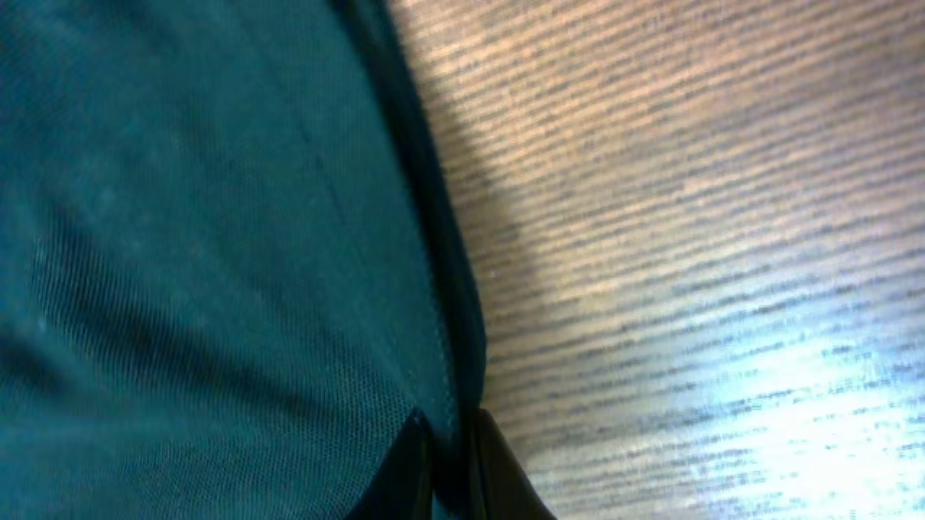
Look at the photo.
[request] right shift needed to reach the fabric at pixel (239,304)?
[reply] No.
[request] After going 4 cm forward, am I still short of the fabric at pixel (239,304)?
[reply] No.
